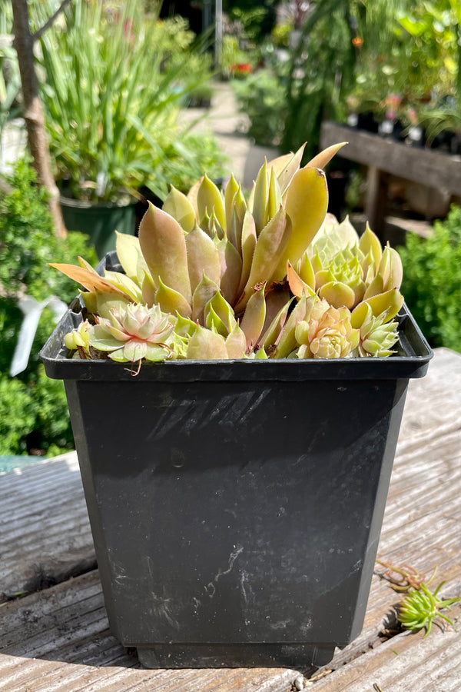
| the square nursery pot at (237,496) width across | 0.107 meters |
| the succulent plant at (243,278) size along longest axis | 0.089 meters |
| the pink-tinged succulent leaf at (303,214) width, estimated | 0.011 meters |
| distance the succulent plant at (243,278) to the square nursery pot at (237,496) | 0.063 meters |
